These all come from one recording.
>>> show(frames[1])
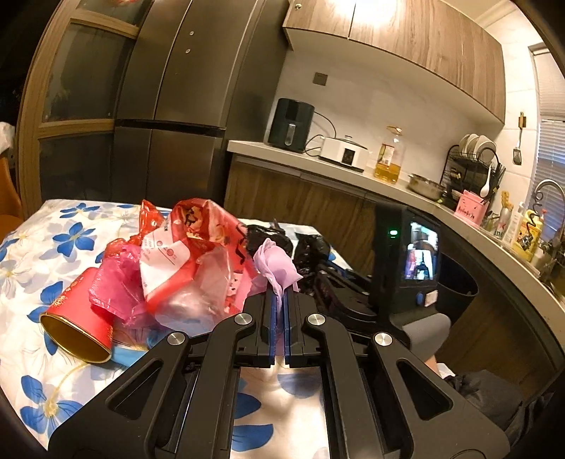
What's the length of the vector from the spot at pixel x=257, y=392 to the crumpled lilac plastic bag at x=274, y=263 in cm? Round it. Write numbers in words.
Thirteen centimetres
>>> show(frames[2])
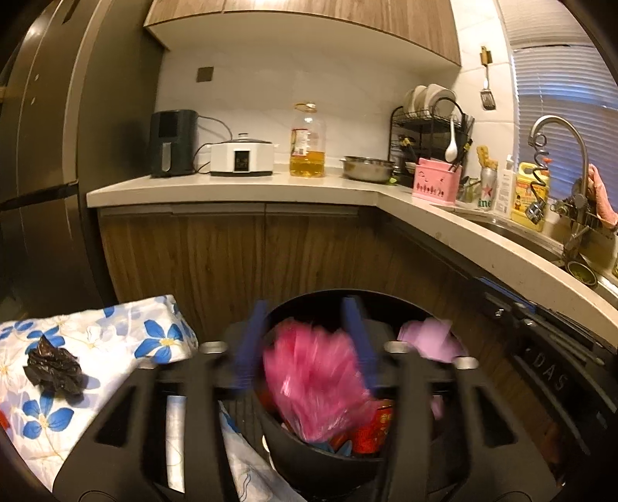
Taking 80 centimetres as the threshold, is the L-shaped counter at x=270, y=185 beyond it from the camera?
No
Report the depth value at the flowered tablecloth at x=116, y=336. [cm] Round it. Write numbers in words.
Twenty-five centimetres
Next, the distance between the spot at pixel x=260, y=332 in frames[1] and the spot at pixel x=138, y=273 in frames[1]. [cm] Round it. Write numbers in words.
Fifteen centimetres
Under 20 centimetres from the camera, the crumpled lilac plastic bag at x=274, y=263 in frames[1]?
Yes
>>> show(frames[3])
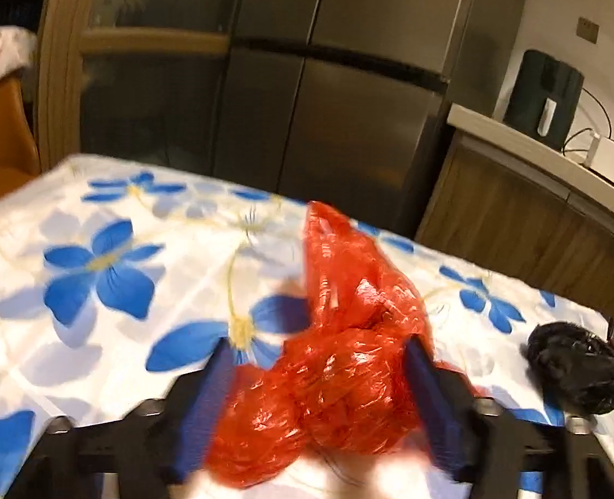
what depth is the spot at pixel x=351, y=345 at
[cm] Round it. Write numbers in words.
Eleven centimetres
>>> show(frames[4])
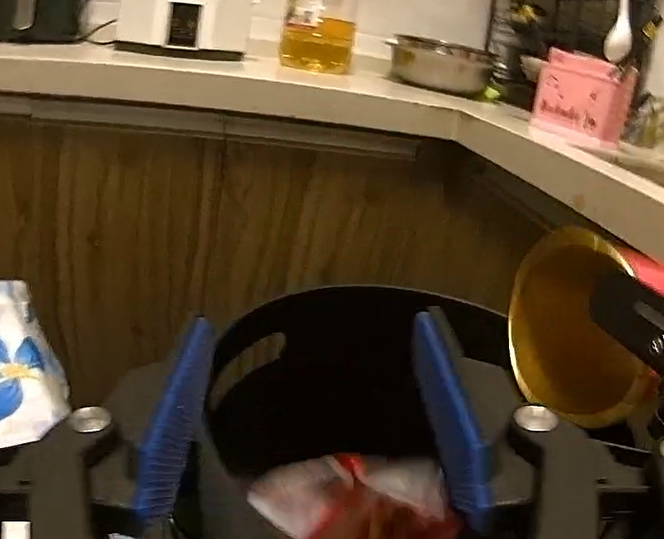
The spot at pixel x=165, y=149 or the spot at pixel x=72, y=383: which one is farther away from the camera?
The spot at pixel x=72, y=383
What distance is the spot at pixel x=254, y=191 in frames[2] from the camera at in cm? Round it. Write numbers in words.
Sixty-four centimetres
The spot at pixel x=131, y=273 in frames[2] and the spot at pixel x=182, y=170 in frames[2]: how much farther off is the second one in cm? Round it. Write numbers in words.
Twenty centimetres
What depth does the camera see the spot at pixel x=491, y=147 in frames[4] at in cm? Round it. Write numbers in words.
Sixty-three centimetres
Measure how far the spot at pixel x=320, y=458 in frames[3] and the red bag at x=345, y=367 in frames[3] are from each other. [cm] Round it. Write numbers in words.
Five centimetres
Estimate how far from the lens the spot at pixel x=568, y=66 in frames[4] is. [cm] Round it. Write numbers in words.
Sixty-nine centimetres
